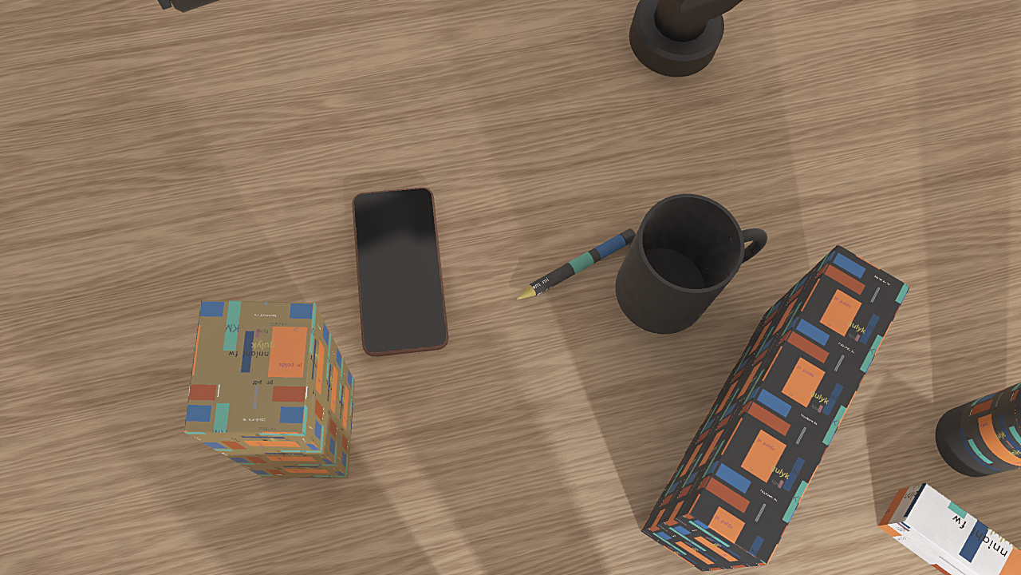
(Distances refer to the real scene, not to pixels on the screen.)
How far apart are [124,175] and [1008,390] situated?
2.480 ft

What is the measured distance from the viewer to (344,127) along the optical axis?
81.8cm

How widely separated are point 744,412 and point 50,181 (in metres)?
0.628

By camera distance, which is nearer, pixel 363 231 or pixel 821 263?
pixel 821 263

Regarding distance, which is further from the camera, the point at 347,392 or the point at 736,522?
the point at 347,392

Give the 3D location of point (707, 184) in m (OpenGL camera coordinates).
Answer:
(0.184, 0.095, -0.817)

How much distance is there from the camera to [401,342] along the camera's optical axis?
0.744 m

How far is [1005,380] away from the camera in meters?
0.767

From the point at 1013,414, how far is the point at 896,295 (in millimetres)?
133

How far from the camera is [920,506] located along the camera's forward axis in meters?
0.682

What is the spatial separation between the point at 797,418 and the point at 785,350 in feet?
0.154

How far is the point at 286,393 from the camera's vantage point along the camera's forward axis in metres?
0.522

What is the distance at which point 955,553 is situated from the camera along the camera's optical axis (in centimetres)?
67.1

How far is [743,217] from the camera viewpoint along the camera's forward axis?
80.7 cm

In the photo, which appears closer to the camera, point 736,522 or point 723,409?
point 736,522

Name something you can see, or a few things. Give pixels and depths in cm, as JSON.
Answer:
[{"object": "box", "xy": [776, 416], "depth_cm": 58.0}]

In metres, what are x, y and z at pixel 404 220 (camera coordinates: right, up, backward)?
(-0.094, 0.059, -0.781)

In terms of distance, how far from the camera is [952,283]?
2.610 ft
